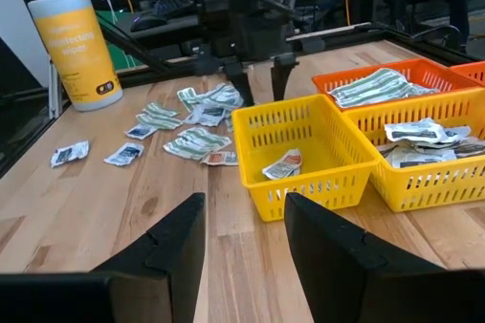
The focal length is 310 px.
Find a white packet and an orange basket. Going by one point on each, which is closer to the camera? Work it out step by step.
White packet: at (75, 152), depth ~ 47.7 cm
Orange basket: at (429, 75), depth ~ 39.5 cm
Compare the depths: 39.5 < 47.7
Closer: orange basket
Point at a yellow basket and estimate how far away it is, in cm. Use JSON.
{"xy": [302, 123], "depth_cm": 38.5}
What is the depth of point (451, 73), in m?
0.36
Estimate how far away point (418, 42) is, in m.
0.60
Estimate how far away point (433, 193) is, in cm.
25.4
